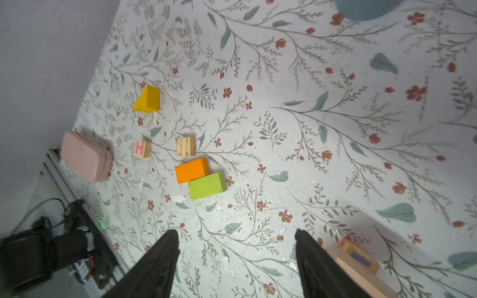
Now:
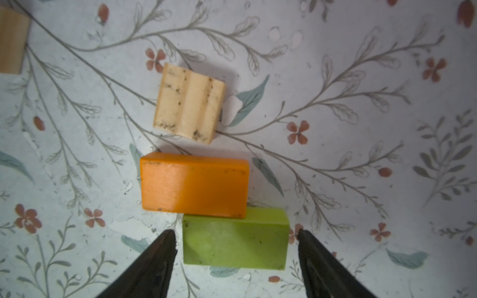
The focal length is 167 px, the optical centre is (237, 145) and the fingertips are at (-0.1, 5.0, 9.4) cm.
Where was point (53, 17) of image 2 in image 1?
[155, 139]
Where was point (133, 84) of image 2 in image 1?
[173, 148]
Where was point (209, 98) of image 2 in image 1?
[187, 142]
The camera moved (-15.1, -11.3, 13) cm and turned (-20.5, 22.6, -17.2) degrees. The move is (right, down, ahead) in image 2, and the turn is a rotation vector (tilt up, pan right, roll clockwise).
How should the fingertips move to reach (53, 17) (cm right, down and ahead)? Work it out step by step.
Match in image 1: (155, 139)
Lens distortion: small
Corrected for the turn = (155, 139) rotated by (20.5, -22.6, 17.2) degrees = (46, 8)
Disparity in y = 8 - 17 = -9 px, too small to triangulate
Estimated depth: about 8.7 cm
Right of the camera: about -9.6 cm
Down from the camera: about -6.3 cm
From the fingertips = (right, down, depth) - fingertips = (-9.6, -6.3, 8.7) - (-0.1, 5.0, 9.4) = (-9.5, -11.3, -0.7) cm
Is that point where the fingertips would close? no
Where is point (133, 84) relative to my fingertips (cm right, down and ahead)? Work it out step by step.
Match in image 1: (173, 148)
Lens distortion: small
Corrected for the turn = (173, 148) rotated by (20.5, -22.6, 17.2) degrees = (80, 36)
Disparity in x = 80 - 133 = -53 px
Pixels from centre = 80 - 237 = -157 px
Depth = (focal length * move right - pixels from centre * move ahead) / disparity = (167 * (-15.1) - (-157) * 13) / (-53) = (-2521.7 - (-2041)) / (-53) = -480.7 / (-53) = 9.1 cm
Right of the camera: about -5.6 cm
Down from the camera: about -3.1 cm
From the fingertips = (right, down, depth) - fingertips = (-5.6, -3.1, 9.1) - (-0.1, 5.0, 9.4) = (-5.5, -8.1, -0.3) cm
Is that point where the fingertips would close? no
